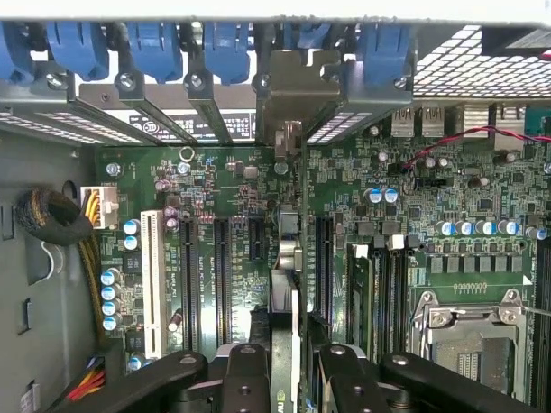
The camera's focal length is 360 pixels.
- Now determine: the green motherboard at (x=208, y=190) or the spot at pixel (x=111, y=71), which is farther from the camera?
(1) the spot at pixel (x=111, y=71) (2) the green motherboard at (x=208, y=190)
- (2)
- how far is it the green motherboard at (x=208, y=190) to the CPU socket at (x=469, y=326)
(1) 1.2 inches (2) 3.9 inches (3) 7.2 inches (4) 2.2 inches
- (3)
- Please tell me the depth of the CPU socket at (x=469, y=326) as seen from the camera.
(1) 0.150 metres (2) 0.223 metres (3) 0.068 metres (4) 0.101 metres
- (2)
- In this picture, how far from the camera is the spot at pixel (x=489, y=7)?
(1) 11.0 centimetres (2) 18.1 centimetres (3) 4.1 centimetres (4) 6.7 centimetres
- (4)
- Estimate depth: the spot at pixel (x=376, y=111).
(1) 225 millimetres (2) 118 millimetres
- (2)
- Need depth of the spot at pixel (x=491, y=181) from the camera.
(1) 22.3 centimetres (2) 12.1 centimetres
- (1)
